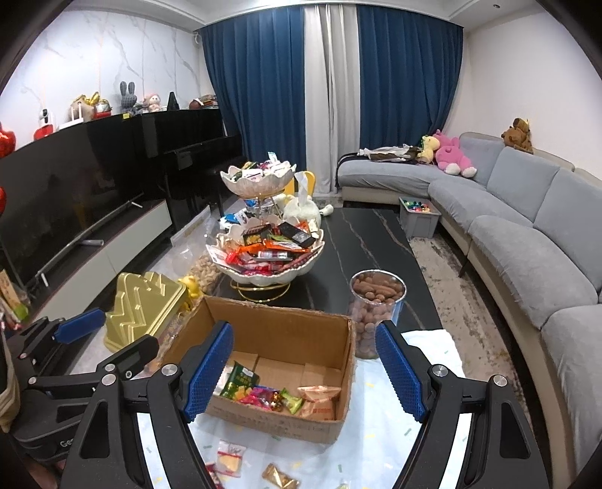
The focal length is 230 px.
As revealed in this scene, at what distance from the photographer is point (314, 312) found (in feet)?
1.016

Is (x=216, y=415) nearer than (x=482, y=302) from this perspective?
Yes

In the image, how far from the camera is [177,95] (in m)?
1.768

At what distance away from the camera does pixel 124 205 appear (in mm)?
1321

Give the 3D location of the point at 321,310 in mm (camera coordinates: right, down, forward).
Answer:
(40, 118, 525)

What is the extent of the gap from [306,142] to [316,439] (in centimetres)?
254.1

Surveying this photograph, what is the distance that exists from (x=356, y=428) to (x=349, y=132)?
2.611 m

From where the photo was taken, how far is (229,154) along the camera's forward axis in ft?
7.134

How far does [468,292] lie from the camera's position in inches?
42.02

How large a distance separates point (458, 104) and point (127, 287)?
3.206 meters

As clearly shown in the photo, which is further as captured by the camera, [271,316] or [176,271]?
[176,271]

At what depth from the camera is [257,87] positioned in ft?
6.569

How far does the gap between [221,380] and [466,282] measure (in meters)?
1.365

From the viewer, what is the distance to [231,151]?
220.2 centimetres

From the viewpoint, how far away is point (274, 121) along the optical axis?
7.186 feet

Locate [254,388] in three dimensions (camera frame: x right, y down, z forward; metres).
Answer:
(-0.083, 0.215, 0.337)

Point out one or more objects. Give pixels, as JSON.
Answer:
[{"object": "grey sofa", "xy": [527, 241]}]

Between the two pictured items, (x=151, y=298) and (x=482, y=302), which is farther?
(x=482, y=302)
